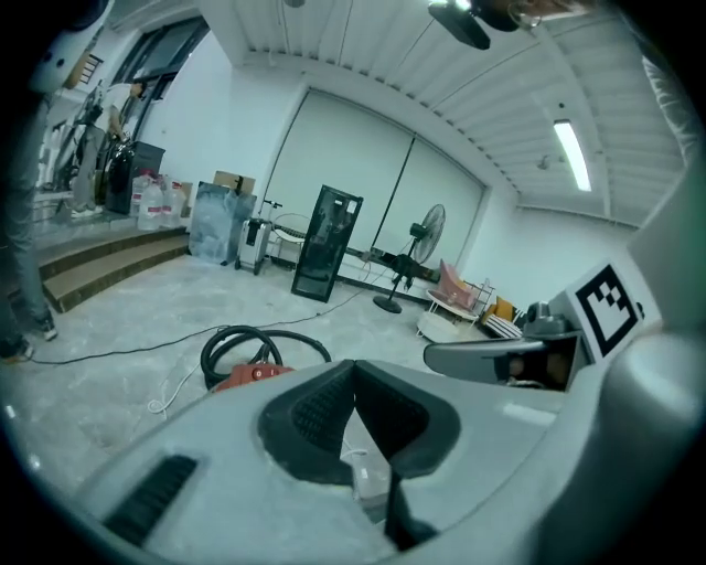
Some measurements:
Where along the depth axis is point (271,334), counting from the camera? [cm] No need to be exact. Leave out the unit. 96
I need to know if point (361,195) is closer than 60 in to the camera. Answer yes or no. no
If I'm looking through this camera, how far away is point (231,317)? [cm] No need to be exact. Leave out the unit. 95
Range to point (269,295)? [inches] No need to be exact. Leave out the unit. 56
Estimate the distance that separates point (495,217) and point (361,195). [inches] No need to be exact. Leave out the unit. 107
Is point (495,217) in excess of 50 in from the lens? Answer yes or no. yes
